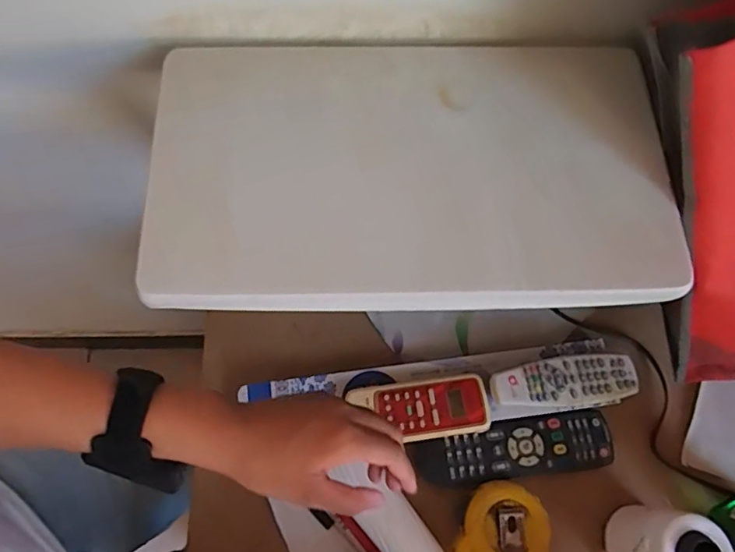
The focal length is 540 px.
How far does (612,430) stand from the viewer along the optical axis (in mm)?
537

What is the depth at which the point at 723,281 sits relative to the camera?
1.252 ft

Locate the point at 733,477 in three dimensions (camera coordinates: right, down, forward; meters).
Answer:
(0.350, 0.193, 0.512)

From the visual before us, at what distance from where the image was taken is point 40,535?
393 millimetres

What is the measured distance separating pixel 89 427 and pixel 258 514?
0.717 ft

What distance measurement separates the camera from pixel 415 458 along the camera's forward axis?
1.656 feet

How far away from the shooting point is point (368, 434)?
363mm

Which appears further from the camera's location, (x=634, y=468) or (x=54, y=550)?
(x=634, y=468)

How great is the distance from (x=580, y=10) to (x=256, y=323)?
1.279 ft

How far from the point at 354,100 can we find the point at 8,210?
1.713 ft

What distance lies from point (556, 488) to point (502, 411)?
0.09 meters

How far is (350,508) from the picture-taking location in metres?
0.36

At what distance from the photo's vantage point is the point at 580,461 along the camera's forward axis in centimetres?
50.6

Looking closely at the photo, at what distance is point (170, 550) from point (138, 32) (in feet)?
2.19

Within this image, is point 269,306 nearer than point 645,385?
Yes

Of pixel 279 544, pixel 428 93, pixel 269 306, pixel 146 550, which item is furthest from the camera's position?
pixel 146 550

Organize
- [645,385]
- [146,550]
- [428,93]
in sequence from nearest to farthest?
[428,93], [645,385], [146,550]

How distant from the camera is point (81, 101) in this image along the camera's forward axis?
1.606 feet

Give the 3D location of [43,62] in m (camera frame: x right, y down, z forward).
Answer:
(-0.265, -0.174, 0.438)

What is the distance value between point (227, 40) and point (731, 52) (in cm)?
32.0

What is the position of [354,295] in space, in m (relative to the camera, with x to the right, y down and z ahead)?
(-0.008, 0.012, 0.337)

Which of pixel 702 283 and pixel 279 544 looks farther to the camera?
pixel 279 544

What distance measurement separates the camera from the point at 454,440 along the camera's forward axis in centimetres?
50.5
